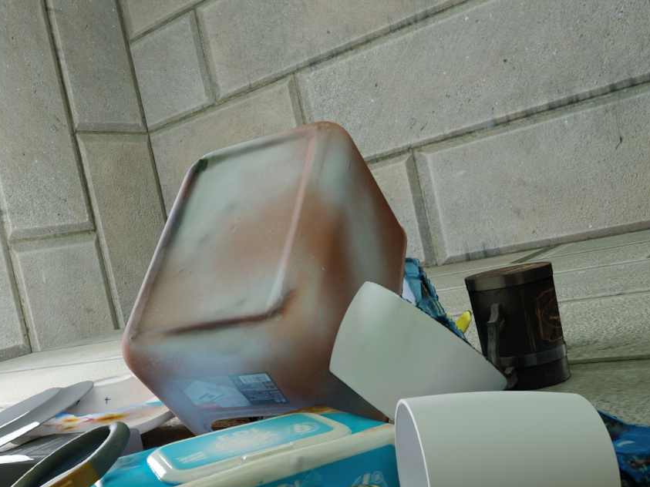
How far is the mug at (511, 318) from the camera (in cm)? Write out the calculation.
Edges: (507, 266), (529, 389)
Real size ≈ 11.7 cm
Apparent size = √((529 − 507)² + (389 − 266)²) = 125 px
Focal length ≈ 710 px
Distance from the camera = focal length × real size / apparent size = 710 × 11.7 / 125 = 66.5 cm
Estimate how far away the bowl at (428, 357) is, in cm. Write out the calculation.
Edges: (361, 286), (504, 389)
Real size ≈ 11.9 cm
Apparent size = √((504 − 361)² + (389 − 286)²) = 176 px
Distance from the camera = focal length × real size / apparent size = 710 × 11.9 / 176 = 48.0 cm
